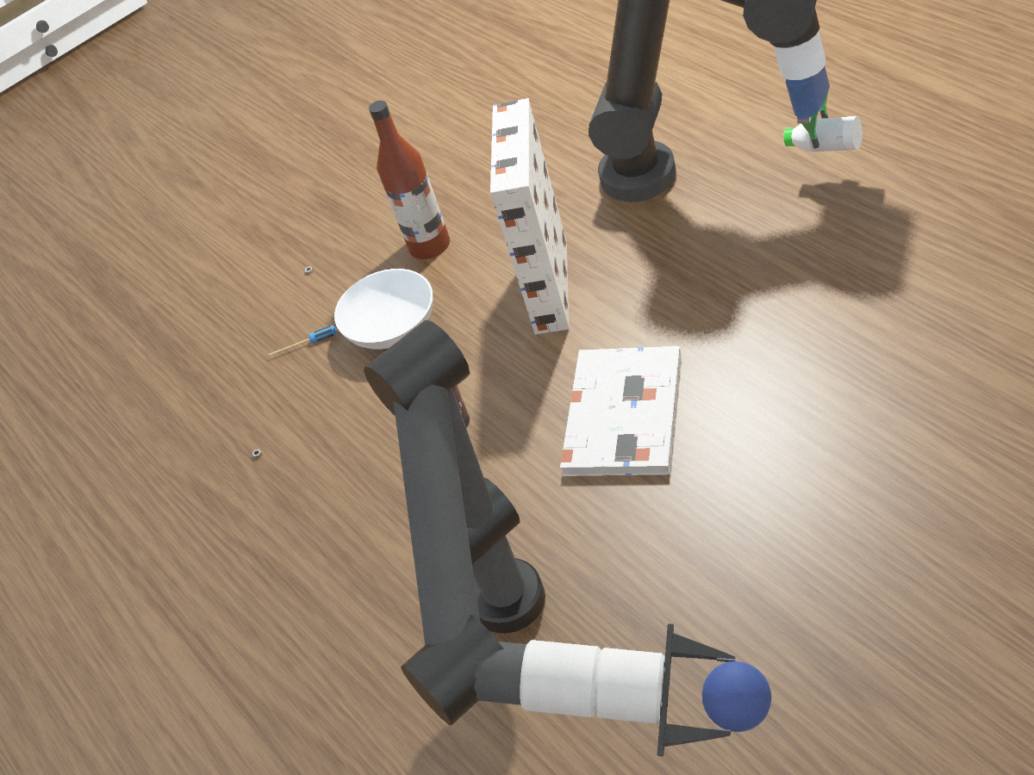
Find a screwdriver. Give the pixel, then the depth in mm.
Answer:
(314, 337), 2170 mm

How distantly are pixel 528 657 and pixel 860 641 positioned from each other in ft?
1.741

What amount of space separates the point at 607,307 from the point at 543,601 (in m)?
0.552

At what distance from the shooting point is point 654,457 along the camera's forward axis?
183.3 cm

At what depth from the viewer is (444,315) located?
2.154 metres

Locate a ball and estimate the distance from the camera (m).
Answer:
(736, 696), 1.227 m

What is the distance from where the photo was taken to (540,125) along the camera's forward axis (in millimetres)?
2437

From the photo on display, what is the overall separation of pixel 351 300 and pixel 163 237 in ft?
1.692

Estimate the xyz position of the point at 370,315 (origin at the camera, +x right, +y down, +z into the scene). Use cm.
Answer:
(-24.7, -12.1, 218.4)

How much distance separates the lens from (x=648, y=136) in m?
2.133

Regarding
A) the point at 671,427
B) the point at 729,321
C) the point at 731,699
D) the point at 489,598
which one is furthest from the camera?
the point at 729,321

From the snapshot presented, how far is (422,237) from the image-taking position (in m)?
2.220

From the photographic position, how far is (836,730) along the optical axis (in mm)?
1532

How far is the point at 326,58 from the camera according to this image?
276.2cm

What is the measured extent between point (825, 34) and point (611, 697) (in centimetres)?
159.0

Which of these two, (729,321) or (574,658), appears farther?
(729,321)

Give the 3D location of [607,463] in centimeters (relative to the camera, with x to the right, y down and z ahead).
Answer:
(12.8, 10.8, 184.5)

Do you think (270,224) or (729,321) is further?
(270,224)

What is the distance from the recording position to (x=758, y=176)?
86.75 inches
